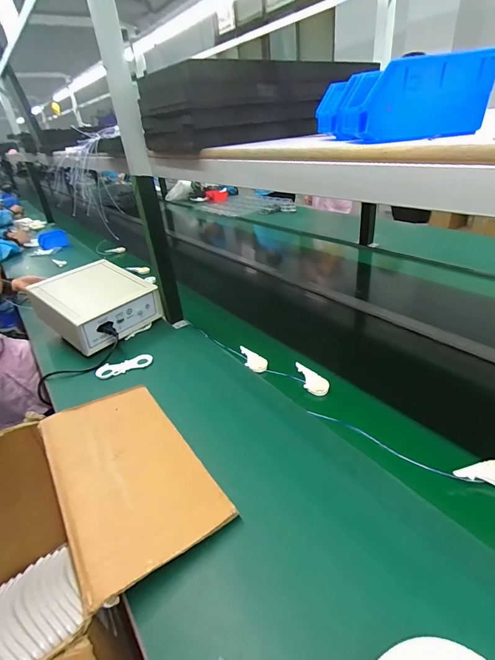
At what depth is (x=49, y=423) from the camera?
647 mm

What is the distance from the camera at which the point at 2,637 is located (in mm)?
708

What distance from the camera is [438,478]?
0.551 m

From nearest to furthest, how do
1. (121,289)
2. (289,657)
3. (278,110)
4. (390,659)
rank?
(390,659), (289,657), (278,110), (121,289)

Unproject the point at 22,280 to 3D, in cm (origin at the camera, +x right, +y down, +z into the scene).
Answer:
(-79.6, -17.4, 122.0)

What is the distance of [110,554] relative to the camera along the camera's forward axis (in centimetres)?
43.1

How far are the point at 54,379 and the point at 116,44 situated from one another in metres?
0.732

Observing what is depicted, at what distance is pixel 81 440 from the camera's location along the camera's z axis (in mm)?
592

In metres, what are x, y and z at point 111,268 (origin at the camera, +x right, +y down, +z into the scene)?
(-0.431, -0.195, 1.093)

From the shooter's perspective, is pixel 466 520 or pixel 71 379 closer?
pixel 466 520

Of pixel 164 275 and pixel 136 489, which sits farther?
pixel 164 275

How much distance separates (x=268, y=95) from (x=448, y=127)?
1.205 feet

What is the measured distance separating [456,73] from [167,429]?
633 millimetres

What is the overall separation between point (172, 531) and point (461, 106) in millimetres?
605

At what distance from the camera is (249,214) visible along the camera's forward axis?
1973 millimetres

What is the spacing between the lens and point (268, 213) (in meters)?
1.934

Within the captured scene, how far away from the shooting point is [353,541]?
1.566 ft

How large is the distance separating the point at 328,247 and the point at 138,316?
1.869 meters

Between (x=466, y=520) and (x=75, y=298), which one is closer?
(x=466, y=520)

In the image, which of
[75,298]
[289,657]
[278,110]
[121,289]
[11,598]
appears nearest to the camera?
[289,657]

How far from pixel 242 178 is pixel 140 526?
1433 millimetres

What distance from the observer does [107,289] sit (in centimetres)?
111.7

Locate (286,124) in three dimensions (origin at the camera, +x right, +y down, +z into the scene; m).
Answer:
(0.079, -0.411, 0.692)
